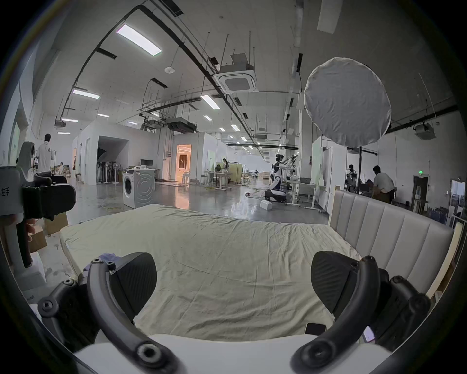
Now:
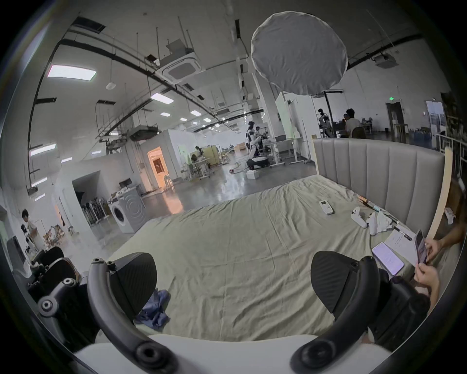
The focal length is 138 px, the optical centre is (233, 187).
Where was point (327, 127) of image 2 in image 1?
[352, 185]
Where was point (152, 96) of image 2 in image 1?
[202, 96]
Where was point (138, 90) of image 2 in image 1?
[191, 85]
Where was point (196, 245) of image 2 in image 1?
[187, 244]
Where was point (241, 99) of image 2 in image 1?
[281, 131]
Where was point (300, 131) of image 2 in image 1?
[326, 180]
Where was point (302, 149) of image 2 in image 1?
[322, 198]
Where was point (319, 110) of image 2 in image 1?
[350, 166]
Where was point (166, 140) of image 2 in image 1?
[199, 142]
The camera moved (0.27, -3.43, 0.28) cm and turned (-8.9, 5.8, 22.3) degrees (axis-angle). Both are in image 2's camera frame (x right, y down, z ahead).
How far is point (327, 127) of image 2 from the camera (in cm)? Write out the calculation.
In image 1: (352, 185)
Lens distortion: too large to triangulate
Estimated depth ≈ 386.6 cm
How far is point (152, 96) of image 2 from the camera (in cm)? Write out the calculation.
In image 1: (202, 96)
Lens distortion: too large to triangulate
Estimated depth ≈ 332.9 cm
